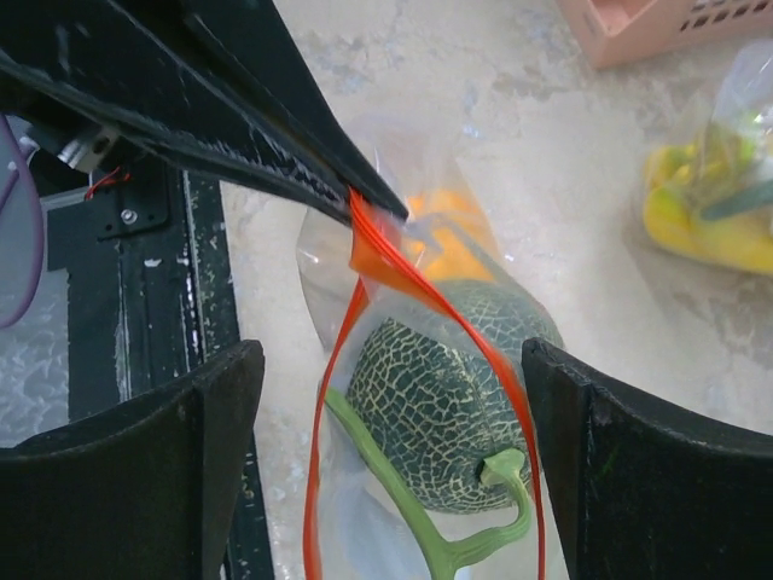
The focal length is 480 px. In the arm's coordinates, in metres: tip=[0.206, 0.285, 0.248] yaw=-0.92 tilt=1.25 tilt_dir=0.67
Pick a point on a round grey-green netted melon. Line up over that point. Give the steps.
Round grey-green netted melon: pixel (430, 401)
Going straight down, the gripper lands at: (398, 374)
Error right in the picture: about 0.013 m
Error up in the picture: about -0.011 m
Picture right, in the arm's axes = (cos(yaw), sin(yaw)) = (cos(-0.92), sin(-0.92)) = (0.606, -0.796)
Picture up, in the arm's axes = (-sin(yaw), cos(yaw)) = (0.796, 0.606)
Move = error right * picture right + error up * picture up = 0.013 * (0.606, -0.796) + (-0.011) * (0.796, 0.606) = (-0.001, -0.017) m
Goal = tip + move = (0.206, 0.285) + (-0.001, -0.017) = (0.205, 0.268) m
Distance to move = sqrt((-0.001)^2 + (-0.017)^2) = 0.017 m
Lined up before moving (within 0.02 m)? 0.017 < 0.02, so yes
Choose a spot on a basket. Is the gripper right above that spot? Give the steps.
Basket: pixel (616, 30)
Going straight down, the gripper lands at: (398, 374)
Error right in the picture: about 0.197 m
Error up in the picture: about 0.345 m
Picture right, in the arm's axes = (cos(yaw), sin(yaw)) = (cos(-0.92), sin(-0.92)) = (0.606, -0.796)
Picture up, in the arm's axes = (-sin(yaw), cos(yaw)) = (0.796, 0.606)
Move = error right * picture right + error up * picture up = 0.197 * (0.606, -0.796) + 0.345 * (0.796, 0.606) = (0.394, 0.052) m
Goal = tip + move = (0.206, 0.285) + (0.394, 0.052) = (0.600, 0.337) m
Distance to move = sqrt(0.394^2 + 0.052^2) = 0.397 m
Lined up (within 0.02 m)? 0.397 >= 0.02, so no
